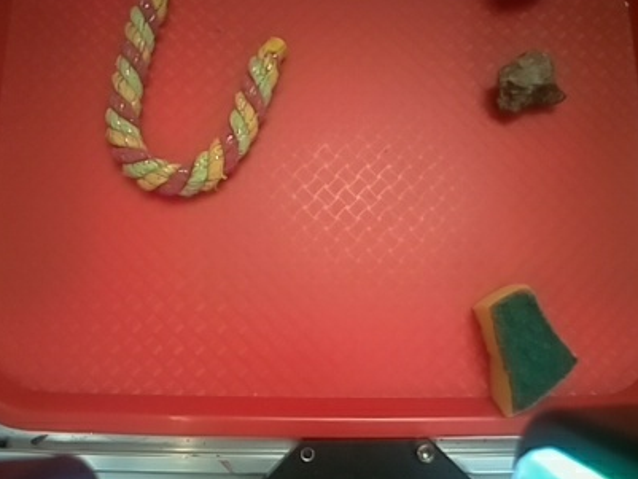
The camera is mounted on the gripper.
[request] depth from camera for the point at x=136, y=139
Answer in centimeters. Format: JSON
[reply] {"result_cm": 29.2}
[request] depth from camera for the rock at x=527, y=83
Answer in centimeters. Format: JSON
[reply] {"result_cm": 28.6}
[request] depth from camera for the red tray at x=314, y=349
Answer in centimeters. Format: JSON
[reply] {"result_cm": 28.1}
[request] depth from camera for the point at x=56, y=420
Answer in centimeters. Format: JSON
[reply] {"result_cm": 26.0}
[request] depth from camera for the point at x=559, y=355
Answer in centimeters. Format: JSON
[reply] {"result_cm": 26.6}
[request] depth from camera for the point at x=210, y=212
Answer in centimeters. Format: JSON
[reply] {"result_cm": 29.2}
